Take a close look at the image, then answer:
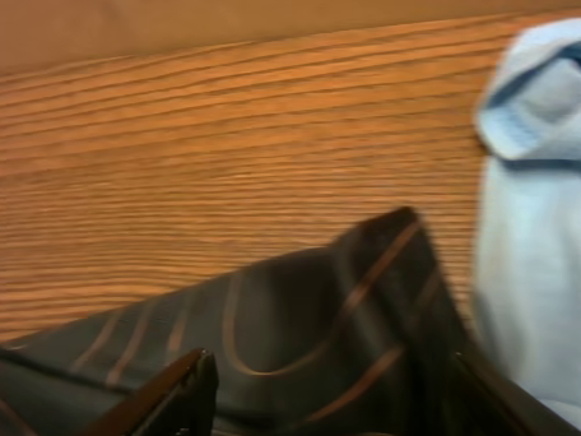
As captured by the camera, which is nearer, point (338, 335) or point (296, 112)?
point (338, 335)

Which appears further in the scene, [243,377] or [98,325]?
[98,325]

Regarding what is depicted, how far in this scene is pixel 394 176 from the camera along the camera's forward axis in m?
0.155

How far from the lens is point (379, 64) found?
7.27 inches

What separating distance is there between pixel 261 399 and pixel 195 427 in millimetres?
44

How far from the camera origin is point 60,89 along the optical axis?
0.230 m

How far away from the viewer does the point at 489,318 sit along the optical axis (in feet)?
0.382

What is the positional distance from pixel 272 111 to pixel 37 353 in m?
0.129

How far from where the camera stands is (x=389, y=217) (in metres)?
0.146

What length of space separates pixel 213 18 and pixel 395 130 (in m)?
0.110

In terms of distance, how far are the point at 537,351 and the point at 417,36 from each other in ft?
0.480

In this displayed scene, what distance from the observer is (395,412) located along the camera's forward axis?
114 mm

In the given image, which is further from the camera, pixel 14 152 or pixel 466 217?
pixel 14 152

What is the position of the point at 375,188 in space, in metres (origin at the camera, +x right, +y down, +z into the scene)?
(0.032, -0.011, 0.155)

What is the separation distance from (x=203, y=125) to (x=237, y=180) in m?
0.038

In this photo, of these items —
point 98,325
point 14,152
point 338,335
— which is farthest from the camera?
point 14,152

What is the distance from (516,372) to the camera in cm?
10.6

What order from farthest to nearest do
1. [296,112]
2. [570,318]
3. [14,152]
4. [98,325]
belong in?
[14,152]
[296,112]
[98,325]
[570,318]

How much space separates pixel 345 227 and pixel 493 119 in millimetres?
66

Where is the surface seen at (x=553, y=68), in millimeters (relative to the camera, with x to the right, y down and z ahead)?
(84, -48, 124)

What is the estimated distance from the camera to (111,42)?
22.7 centimetres

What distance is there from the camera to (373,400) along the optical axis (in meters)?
0.117

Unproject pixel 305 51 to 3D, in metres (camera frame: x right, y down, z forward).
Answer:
(0.008, -0.080, 0.200)
